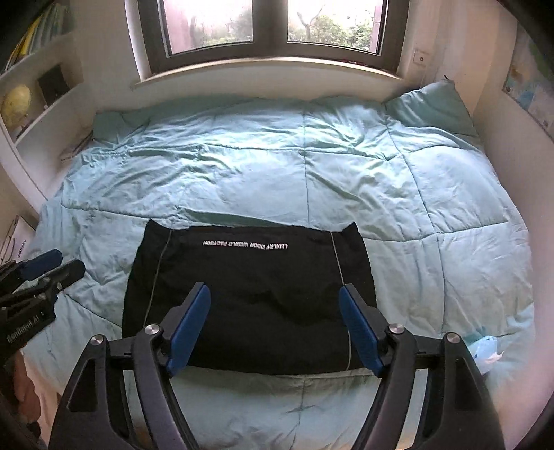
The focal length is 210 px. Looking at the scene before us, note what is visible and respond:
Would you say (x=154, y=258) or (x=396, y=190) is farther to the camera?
(x=396, y=190)

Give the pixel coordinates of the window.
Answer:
(270, 27)

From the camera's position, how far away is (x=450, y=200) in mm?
436

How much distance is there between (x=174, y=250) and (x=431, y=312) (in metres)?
0.621

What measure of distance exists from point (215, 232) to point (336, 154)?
46.9cm

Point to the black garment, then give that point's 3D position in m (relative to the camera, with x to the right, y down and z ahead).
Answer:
(249,283), at (-0.047, 0.100, 0.396)

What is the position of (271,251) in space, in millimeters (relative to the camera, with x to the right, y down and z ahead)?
(-6, 40, 422)

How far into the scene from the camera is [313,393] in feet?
1.017

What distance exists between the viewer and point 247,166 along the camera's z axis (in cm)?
64.5

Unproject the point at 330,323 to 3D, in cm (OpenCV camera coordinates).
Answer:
(10.6, 17.5, 36.2)

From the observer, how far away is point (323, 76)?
2.278ft

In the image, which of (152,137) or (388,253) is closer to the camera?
(388,253)

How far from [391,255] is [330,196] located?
0.238m

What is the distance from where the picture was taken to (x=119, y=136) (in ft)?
2.441

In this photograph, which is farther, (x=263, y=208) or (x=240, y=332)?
(x=263, y=208)

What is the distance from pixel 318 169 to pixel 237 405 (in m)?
0.659

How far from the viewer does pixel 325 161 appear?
64.3 cm

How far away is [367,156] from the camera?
2.097 ft

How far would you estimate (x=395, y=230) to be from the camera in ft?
1.638

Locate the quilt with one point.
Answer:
(346, 172)
